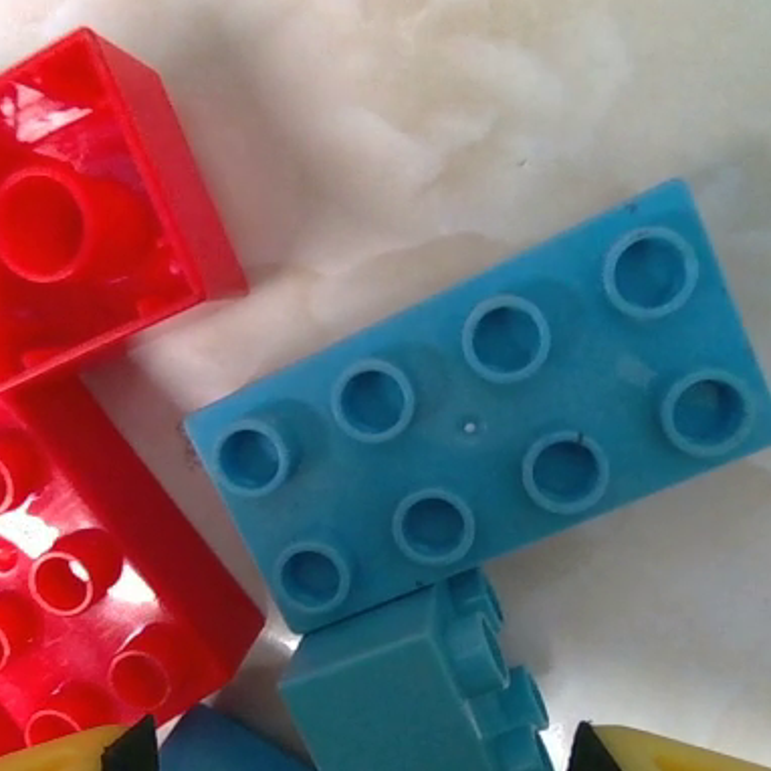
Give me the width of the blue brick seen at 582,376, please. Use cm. Around 3.0 cm across.
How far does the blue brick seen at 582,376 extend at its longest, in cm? Roughly 6.2 cm.
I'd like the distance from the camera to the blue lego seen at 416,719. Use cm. It's roughly 8.9 cm from the lens.
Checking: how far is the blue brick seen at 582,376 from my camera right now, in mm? Looks like 88 mm.
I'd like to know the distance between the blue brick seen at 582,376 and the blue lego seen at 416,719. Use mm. Just about 42 mm.
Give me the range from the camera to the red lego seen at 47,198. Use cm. About 9.3 cm.
